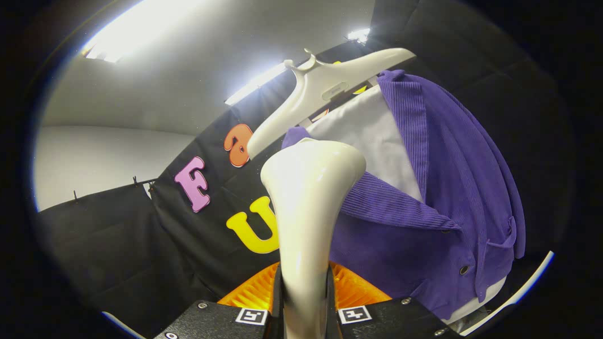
Which is at less depth: the spot at pixel (427, 121) or the spot at pixel (279, 103)?
Answer:
The spot at pixel (427, 121)
Looking at this photo, is the spot at pixel (371, 70) or the spot at pixel (228, 188) farther from where the picture was taken?
Answer:
The spot at pixel (228, 188)
Can you tell how far the spot at pixel (415, 133) is from the camera?
Answer:
19.2 cm
Tell me the distance from the viewpoint to the spot at pixel (385, 146).
Answer:
23.4 cm
So how far away from us is the spot at pixel (392, 209) in this picture?
Answer:
20.8 cm
